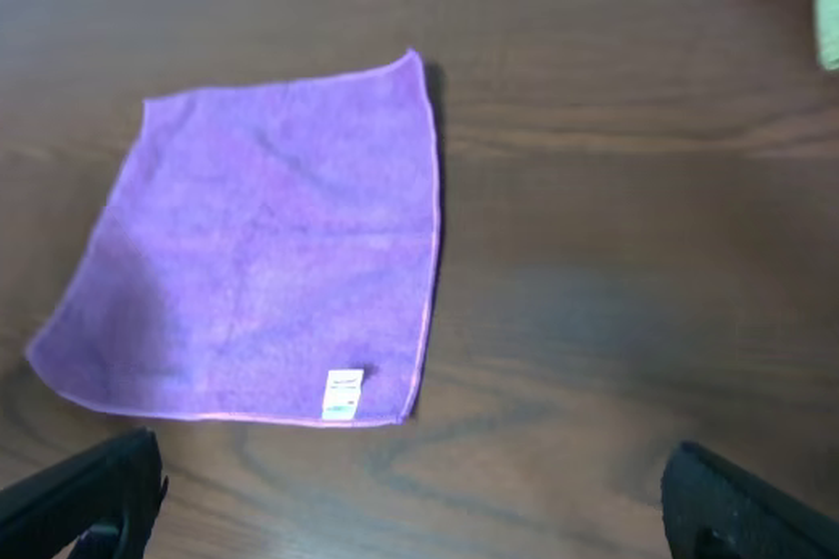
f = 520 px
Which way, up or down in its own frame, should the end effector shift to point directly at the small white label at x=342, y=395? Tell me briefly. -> The gripper should go down.
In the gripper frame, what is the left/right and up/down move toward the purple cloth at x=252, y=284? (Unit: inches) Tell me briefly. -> Shift 4.6 inches to the left and 3.3 inches down.
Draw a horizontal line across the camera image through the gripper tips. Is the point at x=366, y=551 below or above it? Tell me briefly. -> The point at x=366, y=551 appears below the gripper tips in the camera image.
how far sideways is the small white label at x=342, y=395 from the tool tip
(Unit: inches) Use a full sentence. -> Relative to the jaws, the side-to-side position of the small white label at x=342, y=395 is 1.7 inches to the left.
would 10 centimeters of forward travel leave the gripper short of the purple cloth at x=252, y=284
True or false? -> True
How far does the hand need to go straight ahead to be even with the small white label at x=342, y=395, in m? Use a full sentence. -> Only counting the approach direction, the small white label at x=342, y=395 is forward of the fingertip plane by 0.195 meters.
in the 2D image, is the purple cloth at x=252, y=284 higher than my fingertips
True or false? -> True.
